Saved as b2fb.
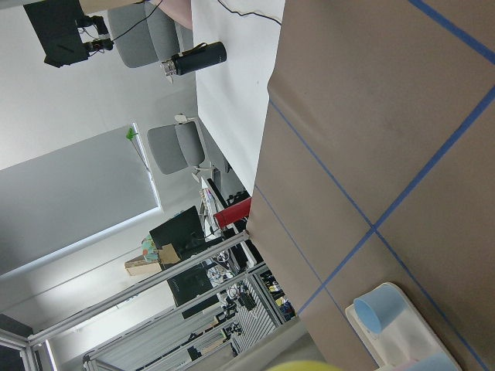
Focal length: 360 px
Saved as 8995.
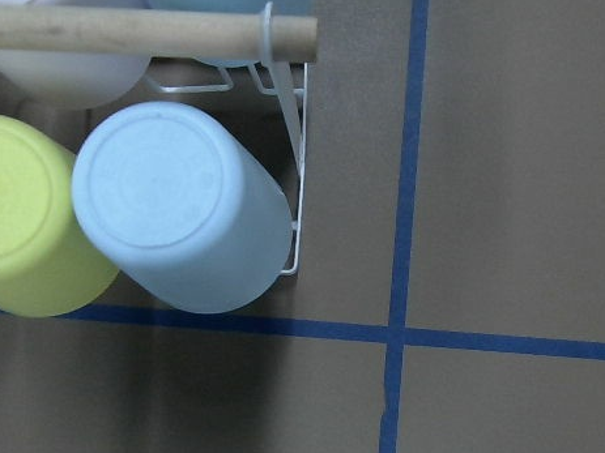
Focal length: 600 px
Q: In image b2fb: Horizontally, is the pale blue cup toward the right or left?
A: Right
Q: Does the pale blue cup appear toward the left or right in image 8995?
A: Left
